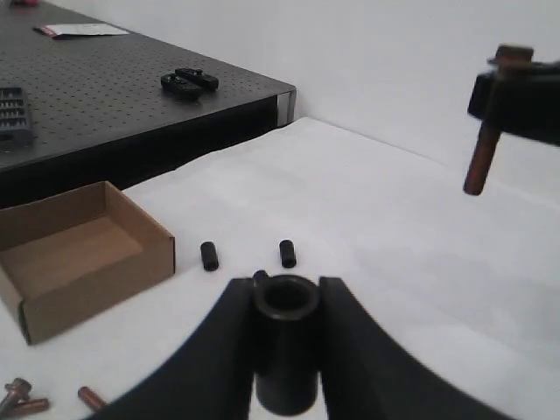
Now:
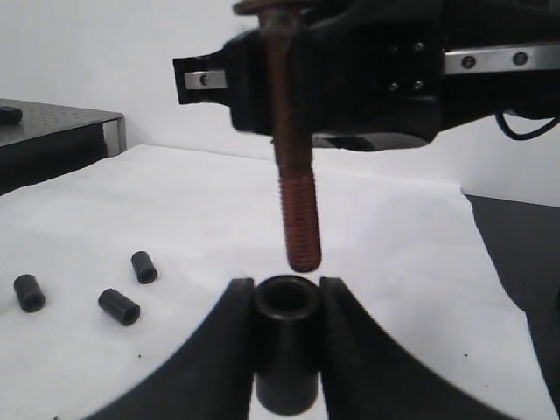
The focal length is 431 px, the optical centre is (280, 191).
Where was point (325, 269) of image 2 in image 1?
[439, 294]
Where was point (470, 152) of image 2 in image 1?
out of view
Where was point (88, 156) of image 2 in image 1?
[263, 123]
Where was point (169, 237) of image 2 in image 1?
[312, 226]
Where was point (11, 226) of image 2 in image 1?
[202, 189]
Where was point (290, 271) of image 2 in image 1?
[407, 287]
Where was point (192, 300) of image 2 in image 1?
hidden
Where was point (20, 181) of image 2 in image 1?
[211, 144]
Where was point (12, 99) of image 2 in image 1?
[212, 58]
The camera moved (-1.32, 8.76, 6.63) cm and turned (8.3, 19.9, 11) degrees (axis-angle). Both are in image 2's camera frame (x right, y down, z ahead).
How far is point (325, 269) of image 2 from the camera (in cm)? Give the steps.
In image 1: (439, 294)
Lens distortion: small
With the camera's turn undone = (439, 294) rotated by (-8.3, -19.9, -11) degrees = (308, 335)
Parallax in y = 335 - 269 = 66 px
Pixels from centre = 335 - 191 = 144 px
Depth = (focal length * move down - pixels from centre * move ahead) / parallax = (431 * 8.76 - 144 * 6.63) / 66 = (3775.56 - 954.72) / 66 = 2820.84 / 66 = 42.7 cm
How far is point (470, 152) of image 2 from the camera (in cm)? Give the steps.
In image 1: out of view, so can't triangulate
Depth by eye: about 68.3 cm
